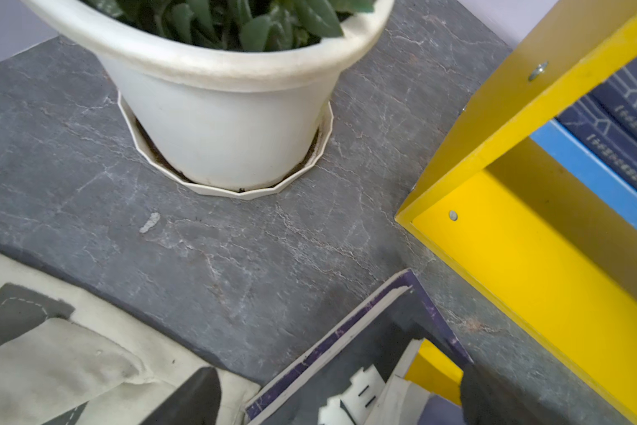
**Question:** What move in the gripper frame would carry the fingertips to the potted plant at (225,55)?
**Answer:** 3.6 cm left, 9.3 cm up and 5.0 cm forward

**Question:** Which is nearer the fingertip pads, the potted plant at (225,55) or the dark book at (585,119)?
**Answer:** The potted plant

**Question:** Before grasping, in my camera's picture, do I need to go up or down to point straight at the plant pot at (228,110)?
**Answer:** Up

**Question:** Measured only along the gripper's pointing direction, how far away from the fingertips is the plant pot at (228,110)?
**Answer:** 7.8 cm

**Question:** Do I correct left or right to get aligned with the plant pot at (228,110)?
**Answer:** Left

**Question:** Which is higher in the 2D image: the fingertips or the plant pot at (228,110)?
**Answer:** The plant pot at (228,110)

